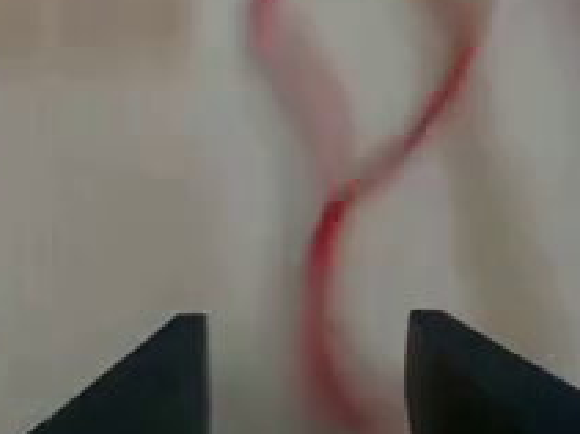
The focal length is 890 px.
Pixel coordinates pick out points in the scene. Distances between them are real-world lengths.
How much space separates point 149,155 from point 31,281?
2.4 cm

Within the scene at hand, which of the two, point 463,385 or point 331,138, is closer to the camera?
point 463,385

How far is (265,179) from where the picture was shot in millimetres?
127

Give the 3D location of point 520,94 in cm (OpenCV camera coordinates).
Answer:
(3.5, -1.9, 13.9)

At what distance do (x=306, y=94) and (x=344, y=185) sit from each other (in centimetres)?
1.6

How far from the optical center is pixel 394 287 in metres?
0.12

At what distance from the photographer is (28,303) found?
0.11m

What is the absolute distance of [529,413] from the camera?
7.9 centimetres

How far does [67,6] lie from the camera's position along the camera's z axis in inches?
5.24

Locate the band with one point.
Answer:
(372, 108)

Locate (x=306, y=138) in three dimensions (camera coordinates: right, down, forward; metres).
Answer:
(0.002, -0.011, 0.130)

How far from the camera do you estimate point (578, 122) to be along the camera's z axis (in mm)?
139

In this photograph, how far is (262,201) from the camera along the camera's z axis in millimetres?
125

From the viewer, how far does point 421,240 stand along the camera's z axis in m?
0.13

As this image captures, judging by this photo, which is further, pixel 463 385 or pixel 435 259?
pixel 435 259

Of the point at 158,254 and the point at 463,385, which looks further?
the point at 158,254
